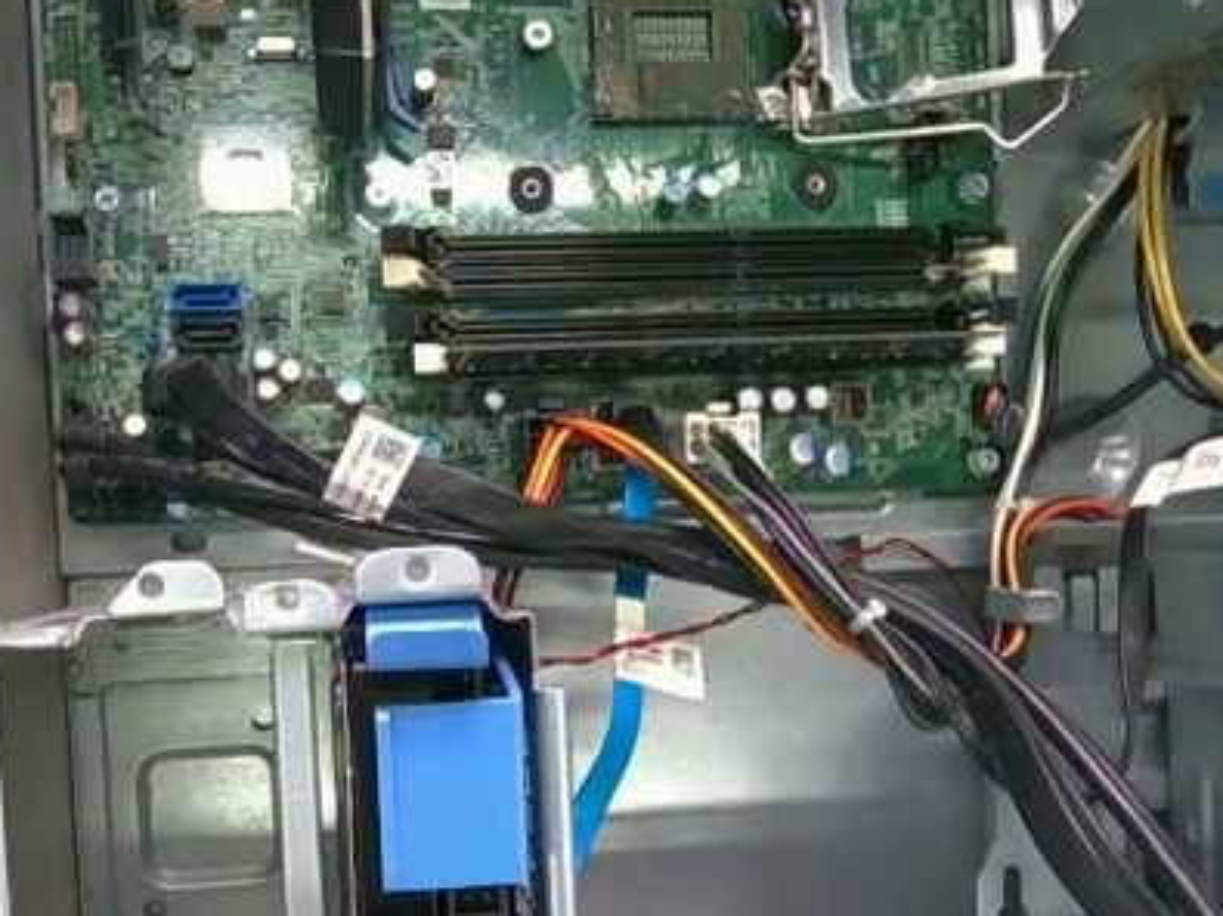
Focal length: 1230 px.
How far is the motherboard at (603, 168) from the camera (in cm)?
31.6
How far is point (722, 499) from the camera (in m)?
0.27
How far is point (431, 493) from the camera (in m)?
0.24
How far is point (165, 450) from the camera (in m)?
0.30
